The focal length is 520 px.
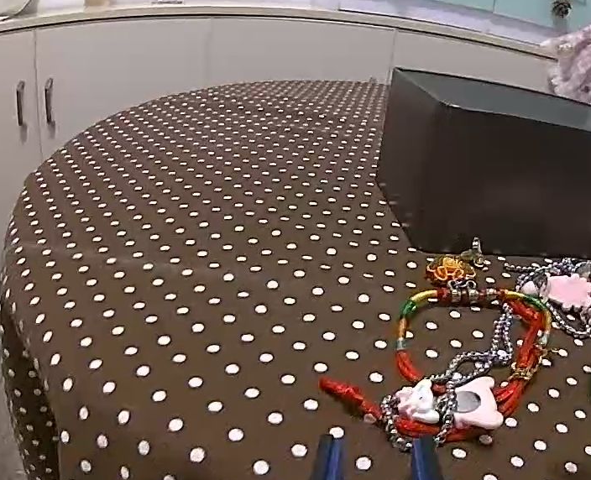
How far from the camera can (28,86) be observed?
966 millimetres

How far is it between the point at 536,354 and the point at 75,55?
105.2cm

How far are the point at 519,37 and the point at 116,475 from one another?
1.293 meters

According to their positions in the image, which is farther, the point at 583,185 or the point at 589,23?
the point at 589,23

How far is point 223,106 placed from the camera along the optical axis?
0.429m

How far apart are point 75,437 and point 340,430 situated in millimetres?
80

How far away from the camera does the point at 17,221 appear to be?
0.235 meters

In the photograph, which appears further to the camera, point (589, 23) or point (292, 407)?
point (589, 23)

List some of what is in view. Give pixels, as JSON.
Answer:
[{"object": "red cord bracelet", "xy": [410, 366]}]

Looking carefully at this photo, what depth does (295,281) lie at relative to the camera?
0.195 meters

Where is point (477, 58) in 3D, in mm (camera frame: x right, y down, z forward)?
(381, -413, 1051)

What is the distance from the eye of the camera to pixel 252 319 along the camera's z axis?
174mm

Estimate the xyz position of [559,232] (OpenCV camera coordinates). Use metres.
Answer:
(0.125, -0.007, 0.227)

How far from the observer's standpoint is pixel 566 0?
106.9 cm

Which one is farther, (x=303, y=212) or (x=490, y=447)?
(x=303, y=212)

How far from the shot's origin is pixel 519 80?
3.547 feet

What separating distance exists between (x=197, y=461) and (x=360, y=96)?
0.451m

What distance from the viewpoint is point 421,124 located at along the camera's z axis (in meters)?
0.223
